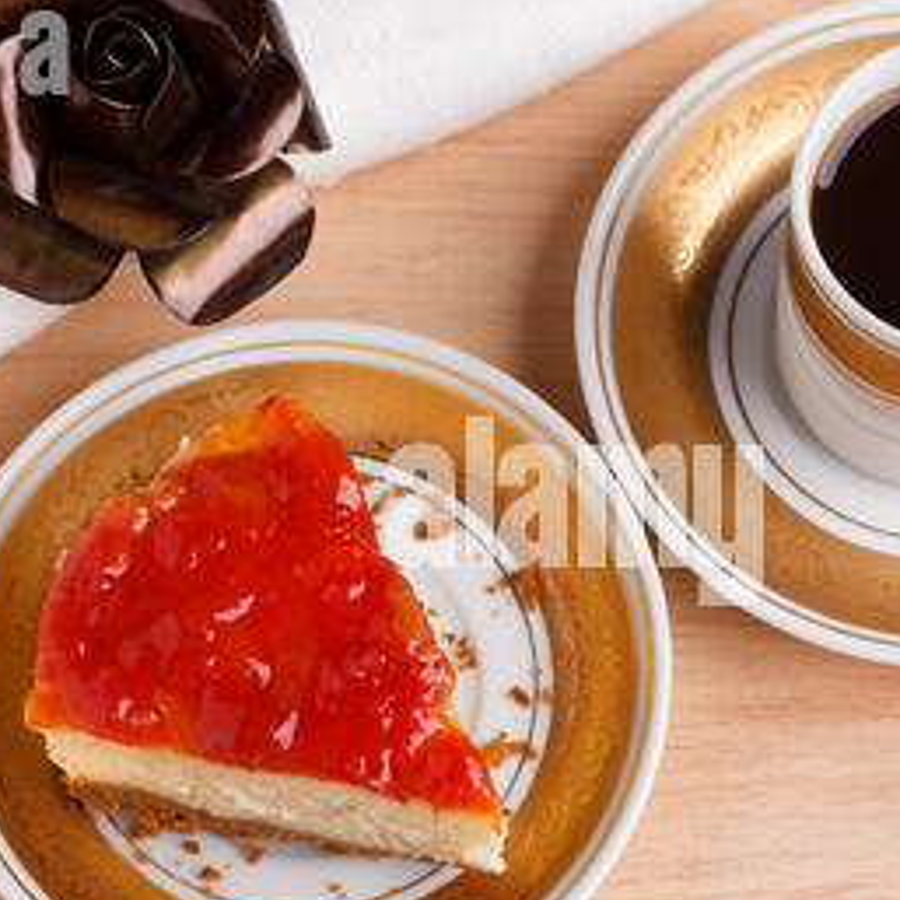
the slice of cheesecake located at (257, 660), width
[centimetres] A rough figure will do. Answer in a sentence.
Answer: For the slice of cheesecake located at (257, 660), the width is 7 cm.
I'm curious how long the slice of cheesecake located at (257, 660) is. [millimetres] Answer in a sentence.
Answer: The actual length of the slice of cheesecake located at (257, 660) is close to 94 mm.
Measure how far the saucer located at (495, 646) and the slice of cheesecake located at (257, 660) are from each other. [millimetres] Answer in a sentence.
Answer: The estimated distance from the slice of cheesecake located at (257, 660) to the saucer located at (495, 646) is 44 mm.
